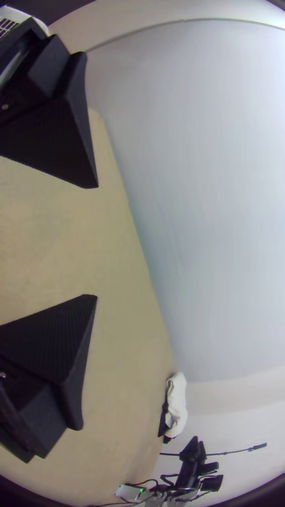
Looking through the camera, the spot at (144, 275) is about 20.5 inches away.
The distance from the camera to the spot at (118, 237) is 16.4 inches.
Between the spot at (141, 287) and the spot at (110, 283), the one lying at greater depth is the spot at (141, 287).
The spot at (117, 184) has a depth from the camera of 18.1 inches.
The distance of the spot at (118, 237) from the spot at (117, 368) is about 11.4 inches.
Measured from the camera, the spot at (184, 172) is 20.7 inches away.
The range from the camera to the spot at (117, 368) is 11.8 inches.
